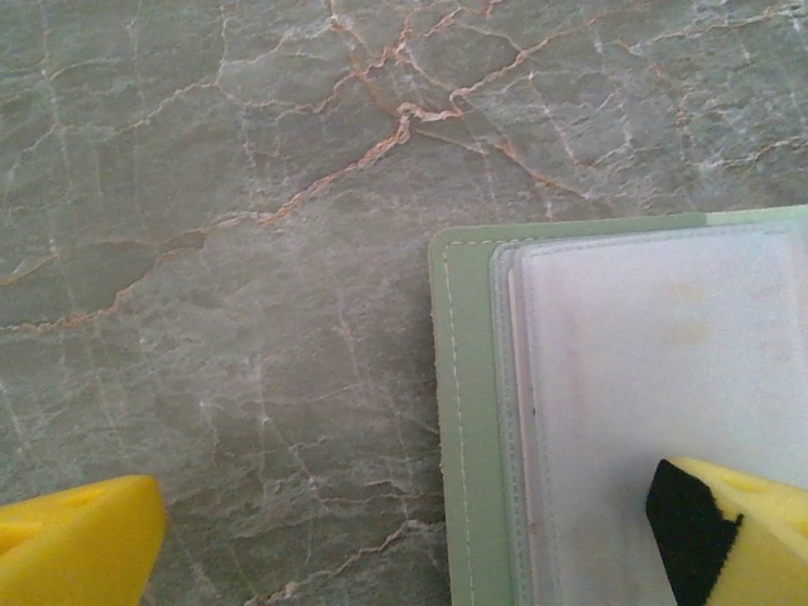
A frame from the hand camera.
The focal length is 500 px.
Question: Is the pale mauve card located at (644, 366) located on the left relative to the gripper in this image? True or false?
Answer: false

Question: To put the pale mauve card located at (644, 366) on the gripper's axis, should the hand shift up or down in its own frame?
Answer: up

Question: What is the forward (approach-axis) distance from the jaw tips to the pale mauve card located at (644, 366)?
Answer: roughly 0.01 m

